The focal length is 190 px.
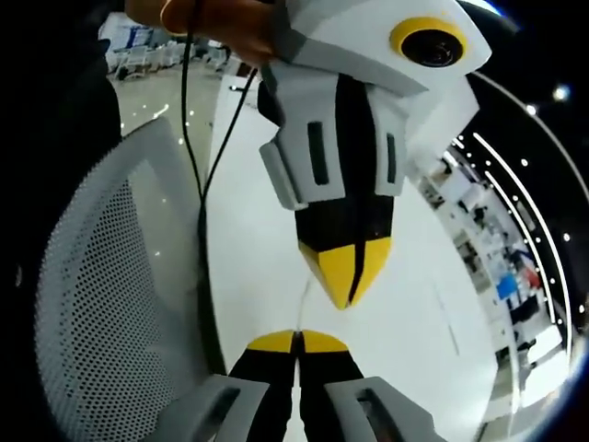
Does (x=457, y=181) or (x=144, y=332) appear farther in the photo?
(x=457, y=181)

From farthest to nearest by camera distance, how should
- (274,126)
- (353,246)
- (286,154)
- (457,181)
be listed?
(457,181)
(274,126)
(353,246)
(286,154)

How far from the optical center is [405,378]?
0.249m

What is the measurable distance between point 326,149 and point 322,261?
50mm

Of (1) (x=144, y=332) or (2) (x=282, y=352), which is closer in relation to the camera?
(2) (x=282, y=352)

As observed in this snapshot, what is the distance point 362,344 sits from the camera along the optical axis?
0.862ft

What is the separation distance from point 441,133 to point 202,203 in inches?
116.25

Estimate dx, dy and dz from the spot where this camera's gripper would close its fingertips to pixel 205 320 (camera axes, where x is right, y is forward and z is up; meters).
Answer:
(-0.116, 0.069, -0.043)

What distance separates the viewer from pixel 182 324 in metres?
0.179

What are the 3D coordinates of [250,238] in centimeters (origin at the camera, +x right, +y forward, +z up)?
(-6.8, 29.4, -0.4)

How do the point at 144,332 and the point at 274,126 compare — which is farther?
the point at 274,126

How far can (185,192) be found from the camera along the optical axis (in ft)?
0.836

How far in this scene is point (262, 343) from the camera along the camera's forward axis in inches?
3.35

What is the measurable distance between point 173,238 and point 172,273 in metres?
0.050

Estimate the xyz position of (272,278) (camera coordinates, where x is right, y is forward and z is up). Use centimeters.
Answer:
(-3.2, 27.1, -5.9)

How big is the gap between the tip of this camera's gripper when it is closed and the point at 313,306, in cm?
15.2

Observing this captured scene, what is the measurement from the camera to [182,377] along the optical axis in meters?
0.143

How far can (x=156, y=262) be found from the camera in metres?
0.197

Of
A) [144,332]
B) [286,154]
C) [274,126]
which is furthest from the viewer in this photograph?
[274,126]

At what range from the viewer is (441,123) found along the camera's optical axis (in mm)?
1677

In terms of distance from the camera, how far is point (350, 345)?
25.4 centimetres

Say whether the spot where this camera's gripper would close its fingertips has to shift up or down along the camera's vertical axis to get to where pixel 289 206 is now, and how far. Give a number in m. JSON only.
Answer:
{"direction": "up", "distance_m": 0.068}

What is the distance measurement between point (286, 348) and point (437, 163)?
2.690 meters

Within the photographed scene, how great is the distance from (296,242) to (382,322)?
21.6cm

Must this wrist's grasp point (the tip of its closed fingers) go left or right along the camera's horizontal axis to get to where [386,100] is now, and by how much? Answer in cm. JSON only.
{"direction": "right", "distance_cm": 3.7}

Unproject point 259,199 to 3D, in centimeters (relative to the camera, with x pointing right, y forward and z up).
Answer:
(-6.7, 35.4, 6.9)

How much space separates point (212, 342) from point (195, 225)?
6.56 inches
